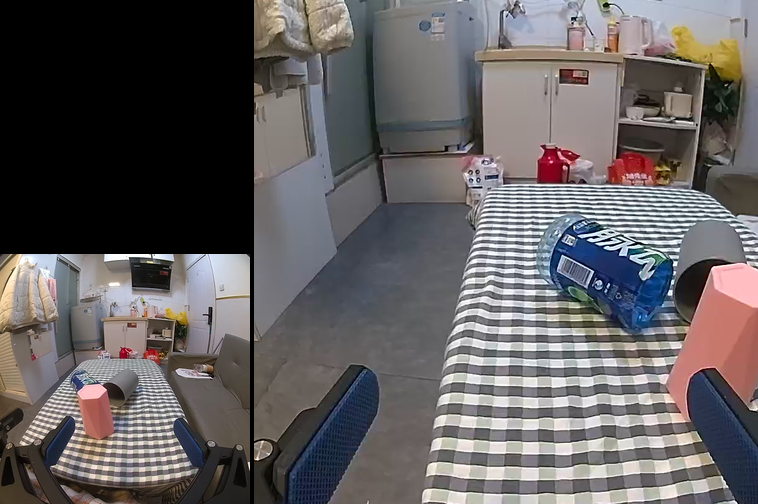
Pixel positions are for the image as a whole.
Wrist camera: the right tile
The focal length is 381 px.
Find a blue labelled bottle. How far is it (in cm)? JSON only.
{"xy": [604, 272], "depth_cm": 29.8}
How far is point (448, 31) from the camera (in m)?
1.562
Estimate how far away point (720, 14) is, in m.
1.805
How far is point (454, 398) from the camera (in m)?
0.245
